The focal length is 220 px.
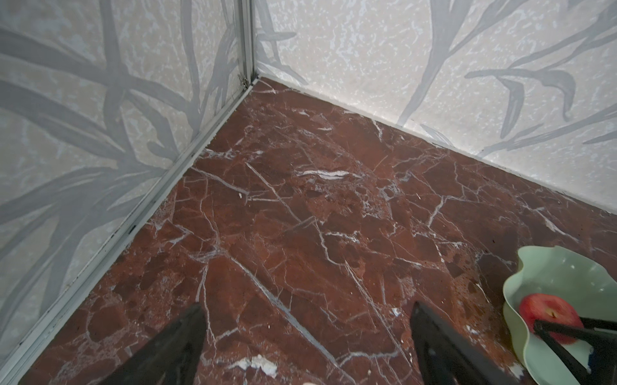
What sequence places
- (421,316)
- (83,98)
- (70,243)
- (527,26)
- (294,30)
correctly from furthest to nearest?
1. (294,30)
2. (527,26)
3. (70,243)
4. (83,98)
5. (421,316)

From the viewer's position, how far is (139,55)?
28.5 cm

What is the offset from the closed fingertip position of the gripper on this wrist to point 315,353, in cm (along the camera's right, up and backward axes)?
(1.1, -13.4, -16.9)

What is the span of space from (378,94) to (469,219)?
30.7 cm

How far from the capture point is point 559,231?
0.425m

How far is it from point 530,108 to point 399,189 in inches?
11.83

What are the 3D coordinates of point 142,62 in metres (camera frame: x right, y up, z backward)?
(-0.223, 0.163, -0.292)

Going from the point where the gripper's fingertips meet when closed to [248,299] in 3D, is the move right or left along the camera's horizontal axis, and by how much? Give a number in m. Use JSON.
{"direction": "left", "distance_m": 0.075}

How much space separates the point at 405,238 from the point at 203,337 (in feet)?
1.117

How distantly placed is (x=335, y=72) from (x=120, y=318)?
0.535 meters

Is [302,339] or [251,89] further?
[251,89]

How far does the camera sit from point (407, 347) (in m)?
0.283

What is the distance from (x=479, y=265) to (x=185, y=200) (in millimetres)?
484

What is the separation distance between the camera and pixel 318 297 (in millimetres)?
295

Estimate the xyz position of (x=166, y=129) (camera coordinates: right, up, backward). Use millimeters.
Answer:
(-241, 99, -371)

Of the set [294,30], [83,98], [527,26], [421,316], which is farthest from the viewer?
[294,30]

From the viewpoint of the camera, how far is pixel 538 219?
17.02 inches

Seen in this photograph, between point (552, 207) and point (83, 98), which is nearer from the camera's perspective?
point (83, 98)

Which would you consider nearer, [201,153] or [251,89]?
[201,153]

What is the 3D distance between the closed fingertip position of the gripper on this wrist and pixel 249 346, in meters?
0.213

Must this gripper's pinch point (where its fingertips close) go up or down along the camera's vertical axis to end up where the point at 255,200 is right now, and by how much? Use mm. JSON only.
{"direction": "up", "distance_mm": 37}

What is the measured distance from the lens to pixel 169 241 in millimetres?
297

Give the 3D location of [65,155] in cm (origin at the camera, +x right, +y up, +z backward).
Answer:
(-27.3, 3.8, -24.4)

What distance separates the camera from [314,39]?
45.1 cm

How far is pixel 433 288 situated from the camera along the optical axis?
0.327 metres

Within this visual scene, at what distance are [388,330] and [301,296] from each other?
0.123 metres

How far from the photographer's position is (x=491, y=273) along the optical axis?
356mm
